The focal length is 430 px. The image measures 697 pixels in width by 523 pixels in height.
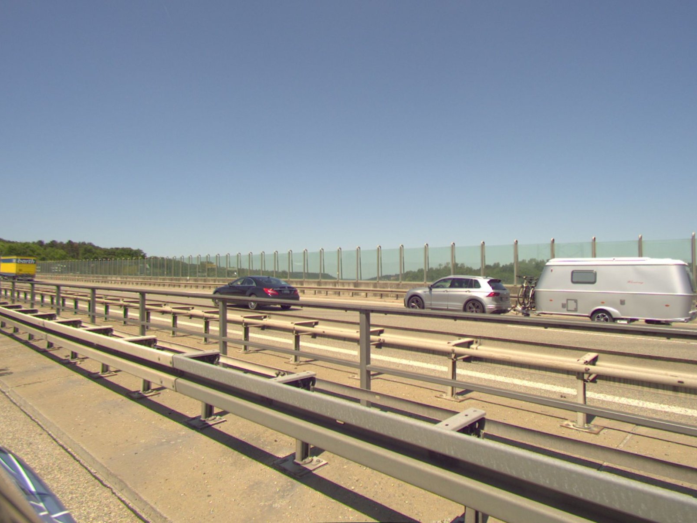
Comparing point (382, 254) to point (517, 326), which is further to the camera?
point (382, 254)

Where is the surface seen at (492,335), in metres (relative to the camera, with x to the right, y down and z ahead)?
(3.85, 1.93, 11.47)

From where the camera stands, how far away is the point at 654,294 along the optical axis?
12134mm

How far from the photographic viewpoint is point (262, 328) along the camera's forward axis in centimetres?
713

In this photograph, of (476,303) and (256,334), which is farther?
(476,303)

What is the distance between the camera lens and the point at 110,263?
68.0m

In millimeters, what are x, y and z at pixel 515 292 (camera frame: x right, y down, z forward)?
(5901, 1059, 15032)

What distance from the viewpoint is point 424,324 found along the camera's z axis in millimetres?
14230

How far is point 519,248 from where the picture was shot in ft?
76.6

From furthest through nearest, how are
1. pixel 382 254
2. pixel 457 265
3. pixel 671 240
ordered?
pixel 382 254
pixel 457 265
pixel 671 240

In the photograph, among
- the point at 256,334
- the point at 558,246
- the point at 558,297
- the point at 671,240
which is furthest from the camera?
the point at 558,246

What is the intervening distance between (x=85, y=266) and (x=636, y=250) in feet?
267

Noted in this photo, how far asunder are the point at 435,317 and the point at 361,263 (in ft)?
50.1

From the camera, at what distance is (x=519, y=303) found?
14965mm

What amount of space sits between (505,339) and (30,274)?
7922 centimetres

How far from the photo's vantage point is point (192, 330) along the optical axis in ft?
36.8

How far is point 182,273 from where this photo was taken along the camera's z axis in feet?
168

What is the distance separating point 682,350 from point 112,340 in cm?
1196

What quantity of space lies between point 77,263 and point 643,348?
290 feet

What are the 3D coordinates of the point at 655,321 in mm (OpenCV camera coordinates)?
(9403, 1780, 12858)

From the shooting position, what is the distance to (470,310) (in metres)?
16.2

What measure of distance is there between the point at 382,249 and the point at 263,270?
551 inches
